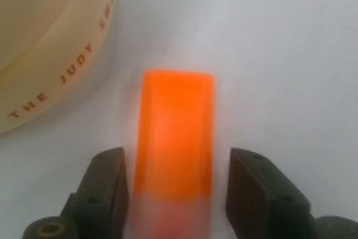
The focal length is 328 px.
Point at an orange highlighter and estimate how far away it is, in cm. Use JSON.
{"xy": [173, 147], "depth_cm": 8.7}
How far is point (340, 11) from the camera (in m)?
0.127
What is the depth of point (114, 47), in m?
0.123
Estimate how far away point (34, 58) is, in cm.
8.7
